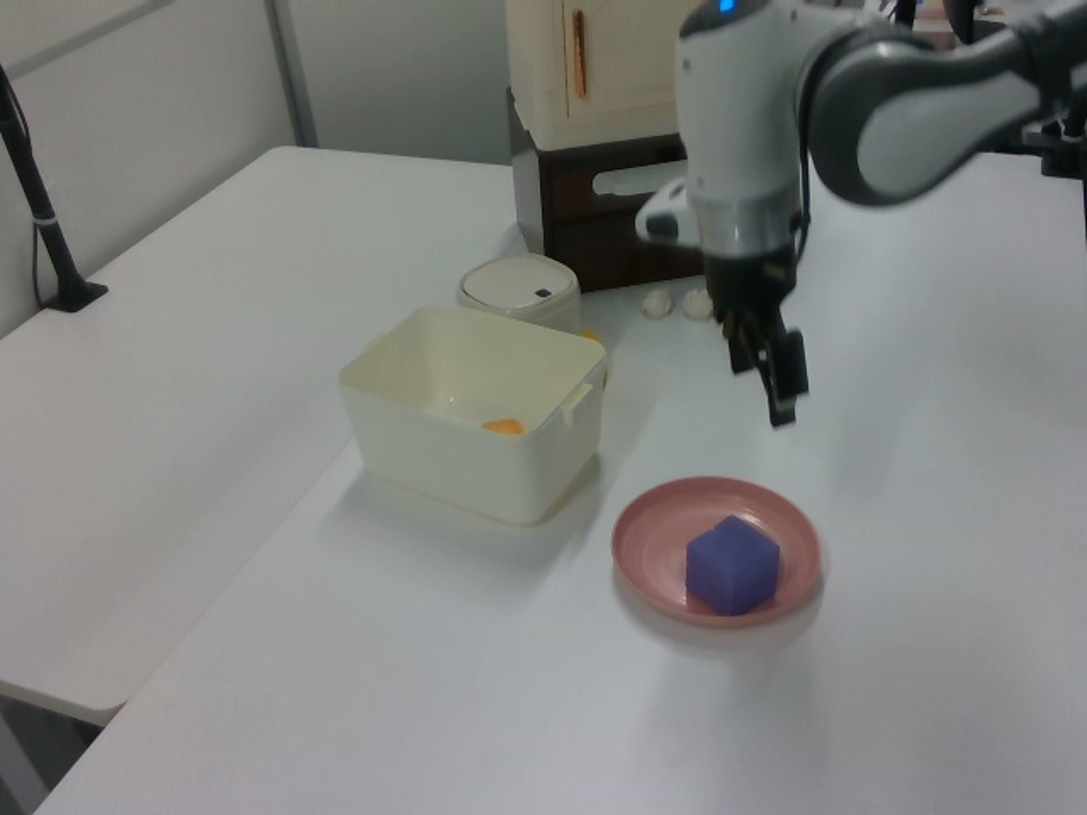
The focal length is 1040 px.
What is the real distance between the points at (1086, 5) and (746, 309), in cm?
31.1
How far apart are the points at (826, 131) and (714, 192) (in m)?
0.116
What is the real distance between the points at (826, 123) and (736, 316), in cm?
23.9
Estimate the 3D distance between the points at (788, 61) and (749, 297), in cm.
18.5
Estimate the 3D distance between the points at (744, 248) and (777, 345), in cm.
8.4
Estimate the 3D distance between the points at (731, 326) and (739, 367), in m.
0.068
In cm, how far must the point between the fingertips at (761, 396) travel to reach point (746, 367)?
4.4
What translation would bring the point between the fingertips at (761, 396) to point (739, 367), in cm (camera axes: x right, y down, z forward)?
-1.4, -2.7, 3.2
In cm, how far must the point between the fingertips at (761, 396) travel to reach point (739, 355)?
4.8
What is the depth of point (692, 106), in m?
0.744
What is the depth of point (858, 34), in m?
0.723
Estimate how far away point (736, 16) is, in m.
0.714
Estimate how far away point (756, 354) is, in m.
0.867
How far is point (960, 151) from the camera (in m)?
0.674
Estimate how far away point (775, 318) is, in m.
0.845
